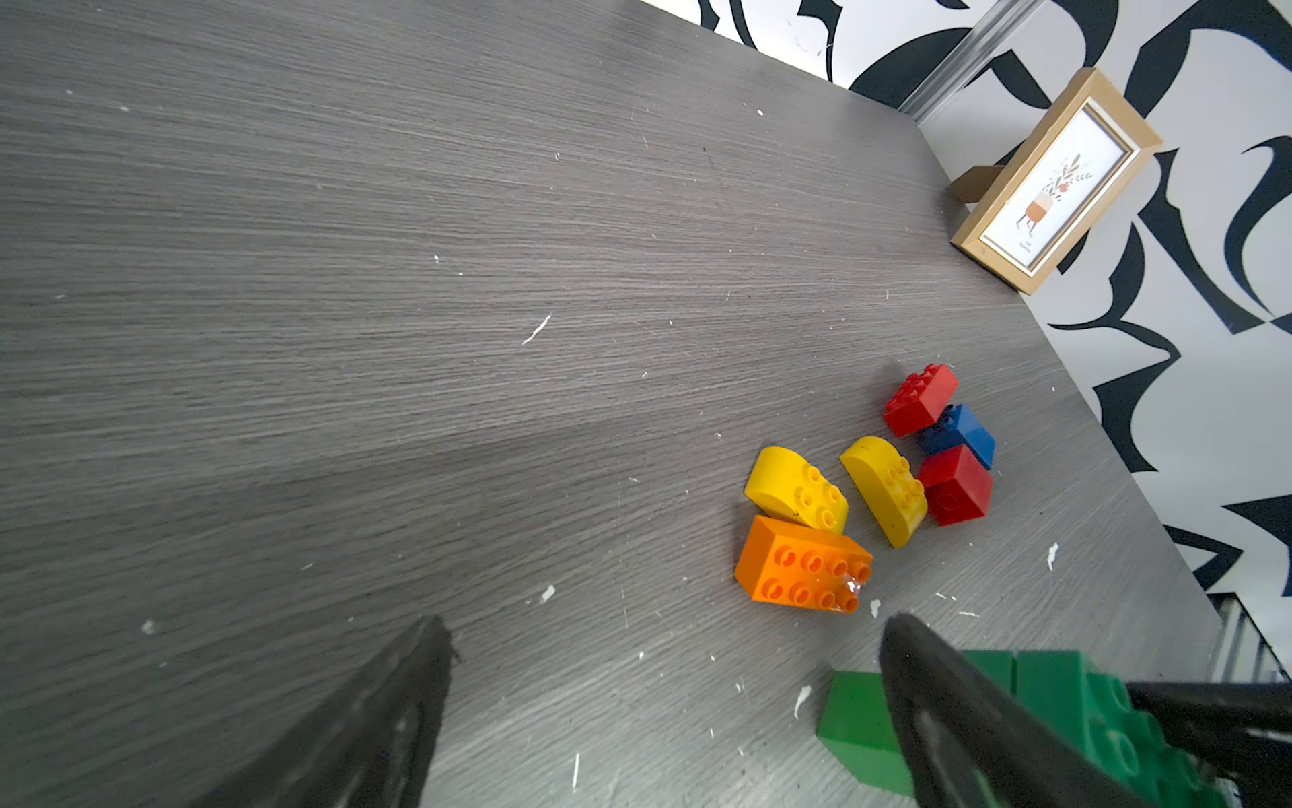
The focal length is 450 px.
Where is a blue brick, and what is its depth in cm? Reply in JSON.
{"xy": [957, 430], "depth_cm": 32.5}
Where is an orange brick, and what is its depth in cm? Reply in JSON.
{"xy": [796, 567], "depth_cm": 21.3}
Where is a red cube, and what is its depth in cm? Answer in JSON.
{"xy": [957, 483], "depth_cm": 29.9}
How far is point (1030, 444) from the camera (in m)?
0.44
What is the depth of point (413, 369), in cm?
19.2
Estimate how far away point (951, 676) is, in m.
0.08
